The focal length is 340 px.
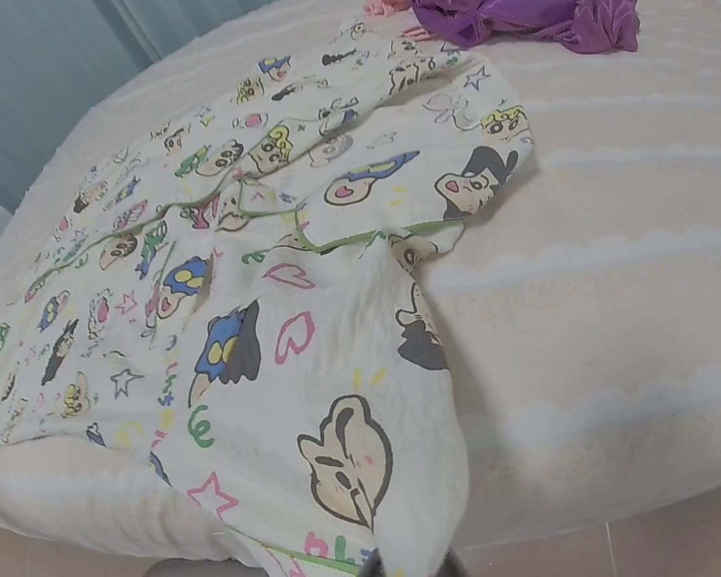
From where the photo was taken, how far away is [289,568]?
0.086 metres

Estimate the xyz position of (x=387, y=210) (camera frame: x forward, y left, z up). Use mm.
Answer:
(175, -13, 40)

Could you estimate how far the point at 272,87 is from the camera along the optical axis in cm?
37.9

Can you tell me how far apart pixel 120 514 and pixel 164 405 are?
0.335 ft

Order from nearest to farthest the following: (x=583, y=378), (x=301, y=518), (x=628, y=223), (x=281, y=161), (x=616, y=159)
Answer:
(x=301, y=518), (x=583, y=378), (x=628, y=223), (x=616, y=159), (x=281, y=161)

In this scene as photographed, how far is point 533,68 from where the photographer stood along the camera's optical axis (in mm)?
272

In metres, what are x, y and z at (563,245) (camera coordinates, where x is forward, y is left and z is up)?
(0.158, -0.102, 0.026)

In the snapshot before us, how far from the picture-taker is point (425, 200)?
6.80 inches

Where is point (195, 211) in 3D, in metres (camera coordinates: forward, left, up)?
(0.279, 0.138, 0.068)

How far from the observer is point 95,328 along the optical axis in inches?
9.63

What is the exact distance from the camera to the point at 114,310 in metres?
0.245

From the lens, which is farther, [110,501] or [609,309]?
[110,501]

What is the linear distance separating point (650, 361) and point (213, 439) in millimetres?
187

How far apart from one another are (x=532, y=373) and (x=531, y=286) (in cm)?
4.4

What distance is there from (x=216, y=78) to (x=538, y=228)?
1.977 ft

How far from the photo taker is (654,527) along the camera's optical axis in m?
0.307

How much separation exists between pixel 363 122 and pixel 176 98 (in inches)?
19.91

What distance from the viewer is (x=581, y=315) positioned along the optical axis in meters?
0.135

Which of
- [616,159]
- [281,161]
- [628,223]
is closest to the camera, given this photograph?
[628,223]

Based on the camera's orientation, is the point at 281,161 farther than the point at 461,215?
Yes

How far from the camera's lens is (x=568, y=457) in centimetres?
10.8

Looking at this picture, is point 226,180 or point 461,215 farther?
point 226,180

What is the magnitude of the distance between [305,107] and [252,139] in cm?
5.7
